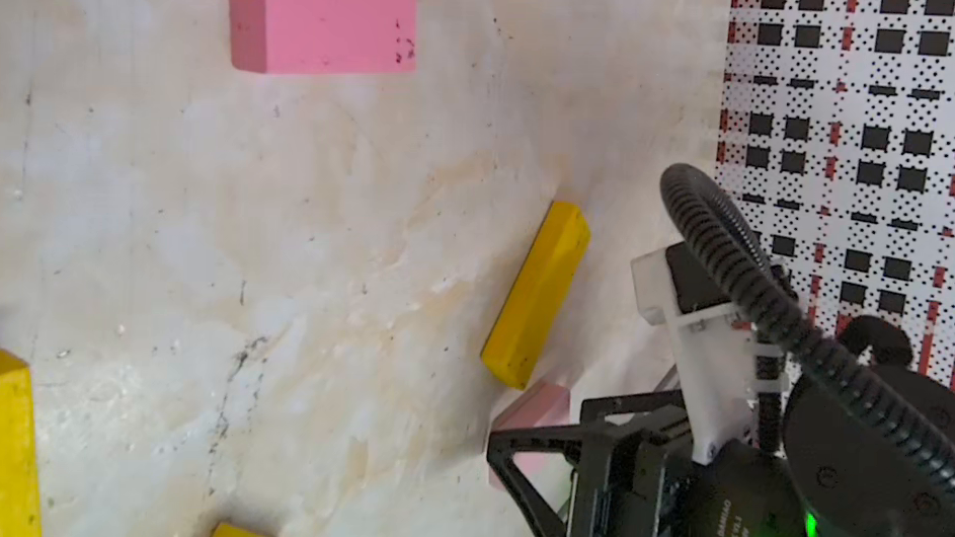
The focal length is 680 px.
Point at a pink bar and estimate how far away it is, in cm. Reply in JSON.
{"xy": [313, 20], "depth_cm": 19.9}
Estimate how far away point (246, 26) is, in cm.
19.0
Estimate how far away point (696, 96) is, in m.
0.560
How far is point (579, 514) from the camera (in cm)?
28.1
